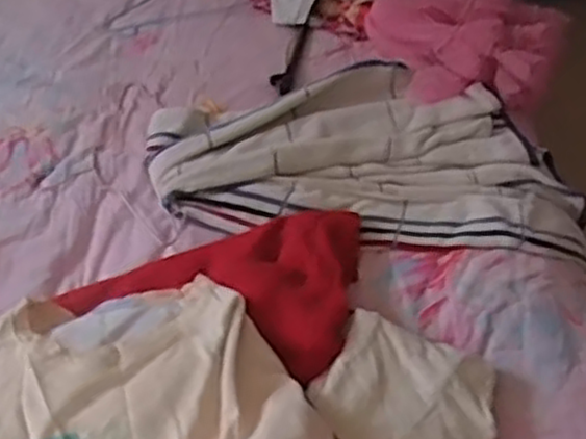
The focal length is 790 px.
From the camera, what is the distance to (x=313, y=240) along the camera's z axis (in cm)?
103.0

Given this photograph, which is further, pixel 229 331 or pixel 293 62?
pixel 293 62

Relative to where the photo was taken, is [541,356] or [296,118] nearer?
[541,356]

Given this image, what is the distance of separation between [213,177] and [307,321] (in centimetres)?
28.5

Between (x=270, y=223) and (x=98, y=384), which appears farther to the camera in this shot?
(x=270, y=223)

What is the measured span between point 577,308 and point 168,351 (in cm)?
52.2

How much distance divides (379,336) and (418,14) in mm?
606

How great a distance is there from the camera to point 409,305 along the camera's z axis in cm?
101.3

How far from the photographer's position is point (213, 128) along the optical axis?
124.1 cm

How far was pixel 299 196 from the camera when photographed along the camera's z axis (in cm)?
111.6

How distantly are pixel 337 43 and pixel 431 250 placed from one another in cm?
48.0

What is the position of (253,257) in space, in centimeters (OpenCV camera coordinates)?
(-5.0, 4.8, 100.2)

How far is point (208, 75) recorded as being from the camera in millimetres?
1322

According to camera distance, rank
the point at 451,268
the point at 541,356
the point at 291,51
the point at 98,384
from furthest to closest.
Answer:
the point at 291,51 → the point at 451,268 → the point at 541,356 → the point at 98,384

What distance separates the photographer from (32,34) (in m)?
1.394

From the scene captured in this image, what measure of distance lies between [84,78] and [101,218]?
0.317 m

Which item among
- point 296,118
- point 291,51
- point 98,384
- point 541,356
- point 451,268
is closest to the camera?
point 98,384

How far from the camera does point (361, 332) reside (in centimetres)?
92.4

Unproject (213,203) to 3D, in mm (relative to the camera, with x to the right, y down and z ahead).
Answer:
(-111, -23, 1112)

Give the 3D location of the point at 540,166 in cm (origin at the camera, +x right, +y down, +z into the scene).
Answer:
(37.0, -7.9, 116.5)

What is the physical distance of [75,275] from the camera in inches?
41.91

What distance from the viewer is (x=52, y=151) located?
1205 mm

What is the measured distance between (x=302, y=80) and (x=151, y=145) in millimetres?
295
